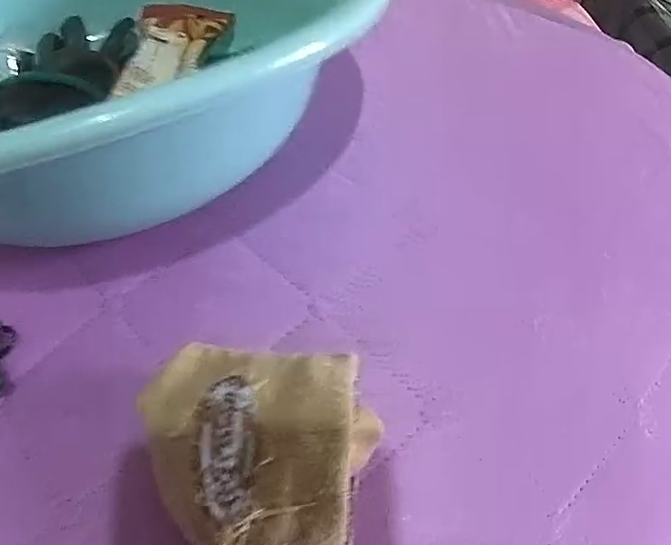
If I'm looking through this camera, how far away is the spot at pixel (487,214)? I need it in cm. 25.0 cm
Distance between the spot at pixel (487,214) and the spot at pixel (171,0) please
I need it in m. 0.231 m
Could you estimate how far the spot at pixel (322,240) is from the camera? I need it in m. 0.235 m
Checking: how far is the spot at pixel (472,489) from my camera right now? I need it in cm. 17.5 cm
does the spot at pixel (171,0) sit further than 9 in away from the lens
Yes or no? yes
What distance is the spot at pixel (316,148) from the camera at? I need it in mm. 269 mm
